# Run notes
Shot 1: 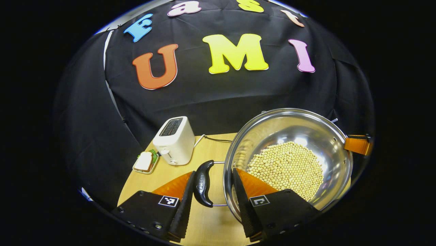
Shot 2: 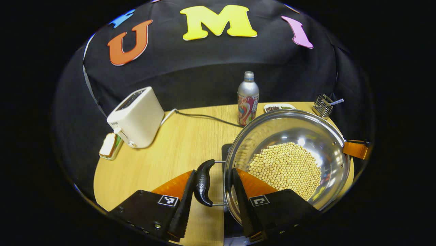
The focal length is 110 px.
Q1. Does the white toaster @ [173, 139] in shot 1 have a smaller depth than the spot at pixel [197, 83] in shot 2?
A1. Yes

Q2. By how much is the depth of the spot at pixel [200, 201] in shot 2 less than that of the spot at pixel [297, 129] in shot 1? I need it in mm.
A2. 112 millimeters

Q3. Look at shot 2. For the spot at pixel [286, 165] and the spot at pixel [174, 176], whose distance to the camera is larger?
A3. The spot at pixel [174, 176]

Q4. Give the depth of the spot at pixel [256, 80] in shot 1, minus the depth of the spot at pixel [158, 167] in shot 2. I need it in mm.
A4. 290 millimeters

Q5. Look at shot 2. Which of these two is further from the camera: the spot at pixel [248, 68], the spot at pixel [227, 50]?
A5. The spot at pixel [248, 68]

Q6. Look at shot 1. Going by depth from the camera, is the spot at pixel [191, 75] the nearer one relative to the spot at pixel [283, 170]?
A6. No

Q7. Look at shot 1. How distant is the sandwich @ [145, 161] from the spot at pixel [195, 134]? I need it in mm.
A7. About 379 millimeters

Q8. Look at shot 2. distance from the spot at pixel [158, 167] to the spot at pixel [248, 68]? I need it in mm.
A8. About 563 millimeters

